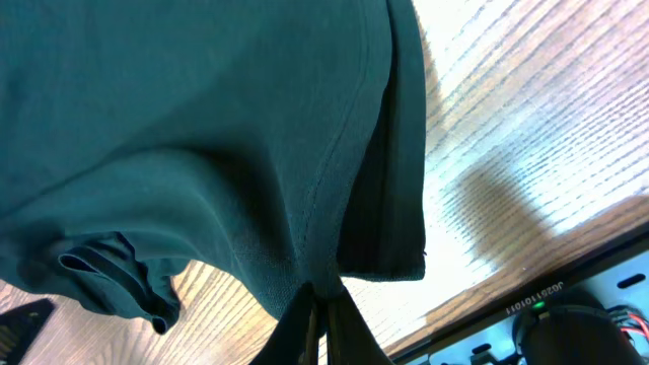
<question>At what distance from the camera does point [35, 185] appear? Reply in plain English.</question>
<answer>It's about 333 millimeters away.</answer>
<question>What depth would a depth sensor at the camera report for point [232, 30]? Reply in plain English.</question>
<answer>Depth: 239 millimeters.</answer>
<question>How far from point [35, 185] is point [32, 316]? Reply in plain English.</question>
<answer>Roughly 134 millimeters in a straight line.</answer>
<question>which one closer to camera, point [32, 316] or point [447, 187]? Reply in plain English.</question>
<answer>That's point [447, 187].</answer>
